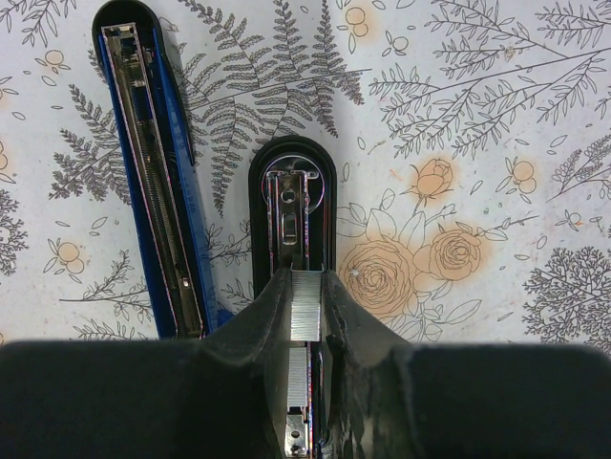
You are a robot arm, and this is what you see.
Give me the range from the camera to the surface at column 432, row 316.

0.191 m

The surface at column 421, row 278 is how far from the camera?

0.188 m

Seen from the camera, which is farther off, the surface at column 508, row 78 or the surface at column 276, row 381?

the surface at column 508, row 78

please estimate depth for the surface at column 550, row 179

0.182 m

